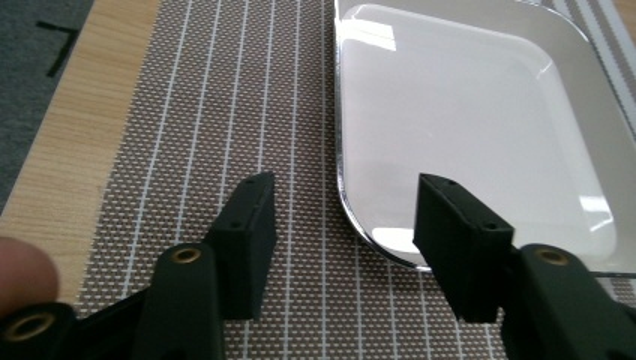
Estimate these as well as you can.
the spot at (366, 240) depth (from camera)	110 millimeters
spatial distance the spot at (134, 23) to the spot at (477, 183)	167 millimeters
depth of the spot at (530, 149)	165 millimeters
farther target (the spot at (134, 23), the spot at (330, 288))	The spot at (134, 23)
